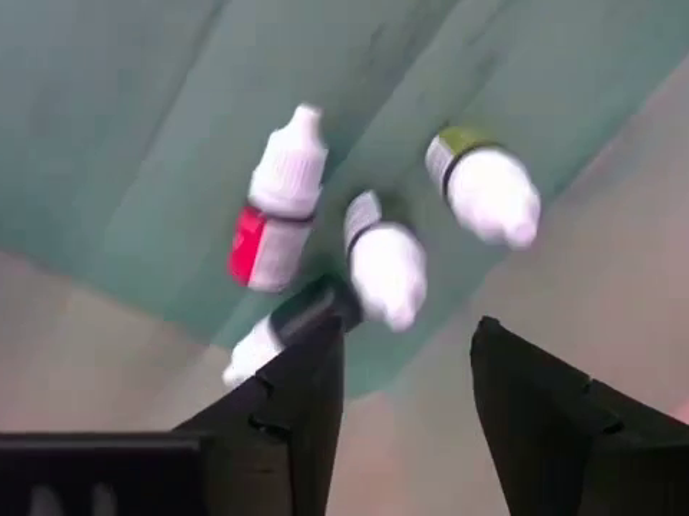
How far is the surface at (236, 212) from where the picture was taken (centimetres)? 13.5 cm
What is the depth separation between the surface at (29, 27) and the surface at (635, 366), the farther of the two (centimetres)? 6.3 cm
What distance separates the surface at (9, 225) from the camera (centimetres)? 13.4 cm
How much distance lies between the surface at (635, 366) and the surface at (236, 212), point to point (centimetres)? 16.1 cm
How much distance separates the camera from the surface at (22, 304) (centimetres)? 14.6 cm
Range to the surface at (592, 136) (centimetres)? 12.7 cm
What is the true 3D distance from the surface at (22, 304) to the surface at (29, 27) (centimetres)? 8.0 cm
